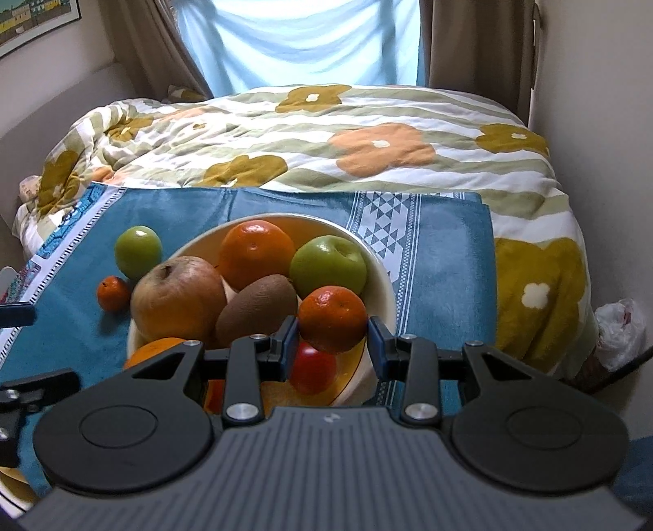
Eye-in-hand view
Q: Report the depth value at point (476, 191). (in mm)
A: About 602 mm.
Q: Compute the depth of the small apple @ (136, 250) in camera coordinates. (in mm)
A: 258 mm or so.
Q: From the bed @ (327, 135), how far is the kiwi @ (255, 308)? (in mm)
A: approx 764 mm
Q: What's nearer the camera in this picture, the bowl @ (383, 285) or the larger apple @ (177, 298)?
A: I'd say the larger apple.
